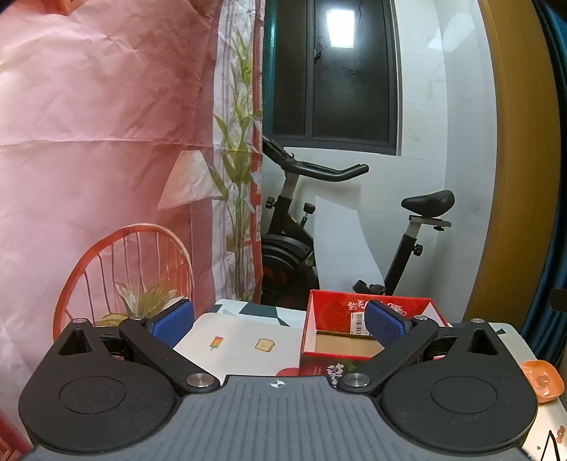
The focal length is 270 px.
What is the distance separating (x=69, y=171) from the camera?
260 mm

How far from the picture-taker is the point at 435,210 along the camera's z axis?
94.6cm

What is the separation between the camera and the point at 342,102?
1.36 metres

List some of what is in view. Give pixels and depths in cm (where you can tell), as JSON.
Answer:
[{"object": "pink printed backdrop", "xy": [89, 160], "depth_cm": 29.1}, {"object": "orange dish", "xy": [542, 379]}, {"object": "open red cardboard box", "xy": [330, 312], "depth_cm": 61.4}, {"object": "white patterned cloth", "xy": [248, 333], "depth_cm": 64.0}]

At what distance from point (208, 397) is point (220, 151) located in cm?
71.4

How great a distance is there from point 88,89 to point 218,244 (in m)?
0.56

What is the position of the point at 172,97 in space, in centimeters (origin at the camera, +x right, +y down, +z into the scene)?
(-21.4, -28.8, 44.8)

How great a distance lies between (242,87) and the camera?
2.511 feet

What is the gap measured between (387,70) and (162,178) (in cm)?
145.5

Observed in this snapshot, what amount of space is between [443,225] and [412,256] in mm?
387

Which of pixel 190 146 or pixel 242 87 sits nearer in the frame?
pixel 190 146

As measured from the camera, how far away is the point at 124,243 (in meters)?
0.39

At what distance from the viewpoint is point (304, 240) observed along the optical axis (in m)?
1.19

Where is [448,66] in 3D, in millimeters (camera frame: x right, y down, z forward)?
(908, -929, 971)

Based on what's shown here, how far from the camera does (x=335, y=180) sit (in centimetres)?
88.0

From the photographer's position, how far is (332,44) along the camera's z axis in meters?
1.27

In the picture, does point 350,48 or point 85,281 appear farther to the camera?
point 350,48
